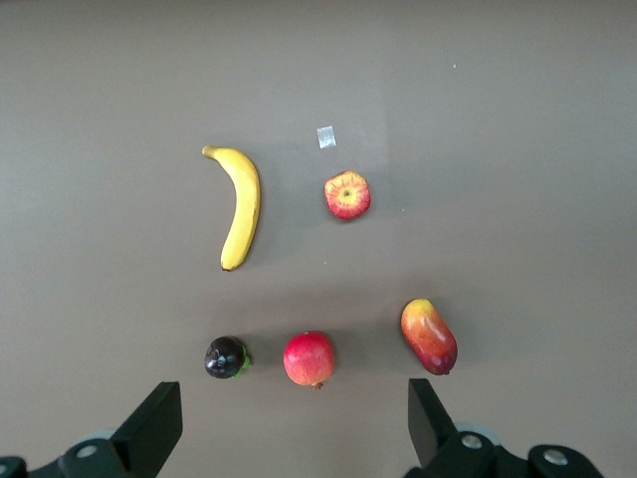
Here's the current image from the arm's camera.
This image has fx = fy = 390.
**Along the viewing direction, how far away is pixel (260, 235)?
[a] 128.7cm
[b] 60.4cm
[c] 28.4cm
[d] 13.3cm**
b

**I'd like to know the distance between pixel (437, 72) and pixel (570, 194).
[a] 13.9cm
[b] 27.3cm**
b

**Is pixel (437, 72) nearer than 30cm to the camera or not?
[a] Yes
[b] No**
b

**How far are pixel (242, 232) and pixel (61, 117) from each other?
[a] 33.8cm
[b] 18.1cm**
a

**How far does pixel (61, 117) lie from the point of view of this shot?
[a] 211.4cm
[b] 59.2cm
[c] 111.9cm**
b

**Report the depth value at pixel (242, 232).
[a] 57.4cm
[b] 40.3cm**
a

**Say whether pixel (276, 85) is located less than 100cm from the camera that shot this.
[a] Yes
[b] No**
a

